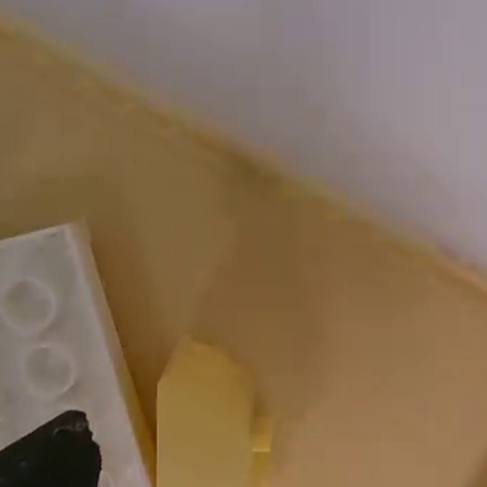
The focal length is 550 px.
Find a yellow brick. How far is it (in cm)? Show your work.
Pixel: (203, 466)
Edges: (157, 457), (270, 457)
Apparent size = 270 - 157 = 113 px
Real size ≈ 2.5 cm
Distance from the camera = focal length * real size / apparent size = 550 * 2.5 / 113 = 12.2 cm
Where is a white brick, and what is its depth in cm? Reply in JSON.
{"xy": [54, 369], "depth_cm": 12.7}
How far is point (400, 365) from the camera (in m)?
0.145
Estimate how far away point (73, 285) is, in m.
0.125
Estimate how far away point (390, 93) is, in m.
0.139
